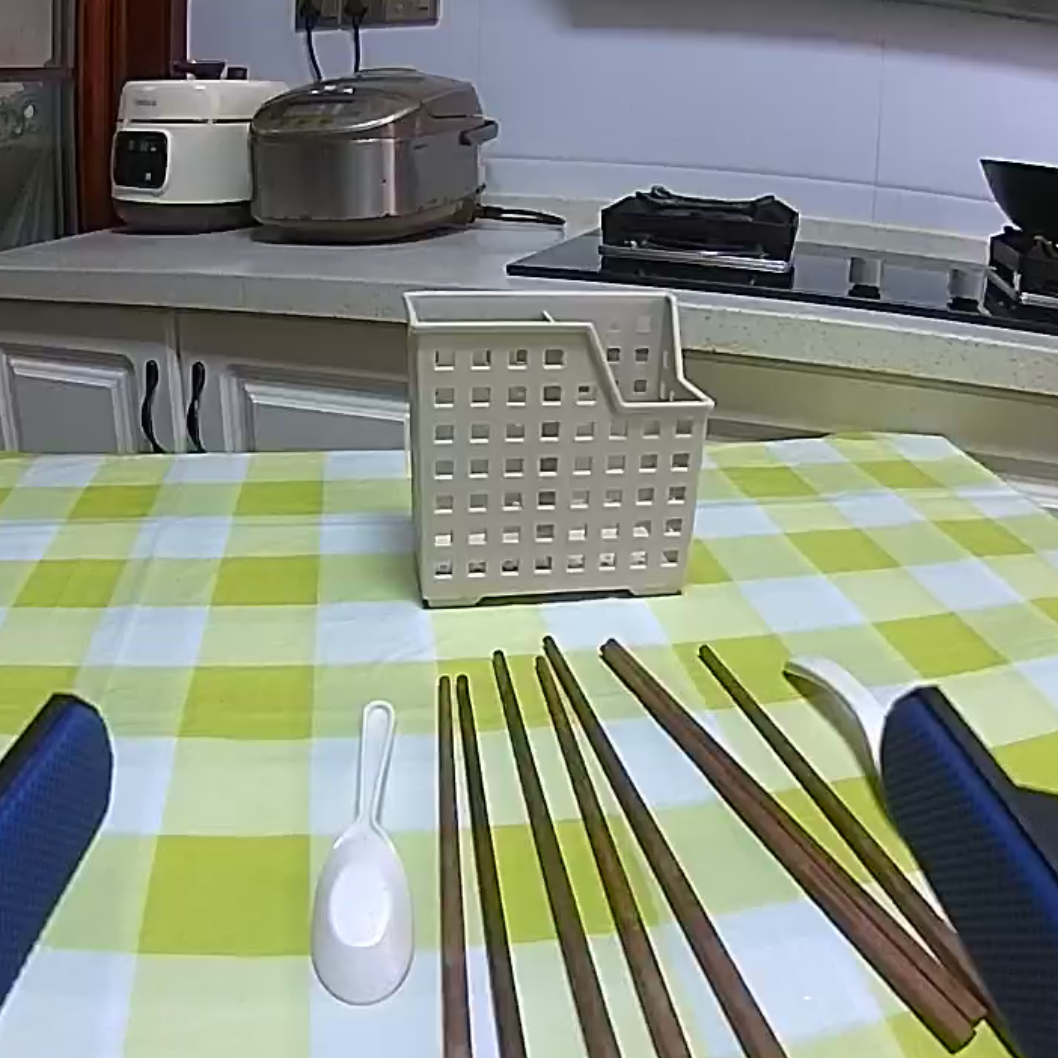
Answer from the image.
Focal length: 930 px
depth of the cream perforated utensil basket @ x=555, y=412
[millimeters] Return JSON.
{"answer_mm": 442}
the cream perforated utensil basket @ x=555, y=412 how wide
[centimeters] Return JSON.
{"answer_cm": 14.5}
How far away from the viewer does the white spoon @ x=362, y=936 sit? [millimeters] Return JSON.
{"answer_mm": 251}
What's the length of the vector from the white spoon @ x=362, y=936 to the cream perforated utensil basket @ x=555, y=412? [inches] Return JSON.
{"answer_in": 10.3}
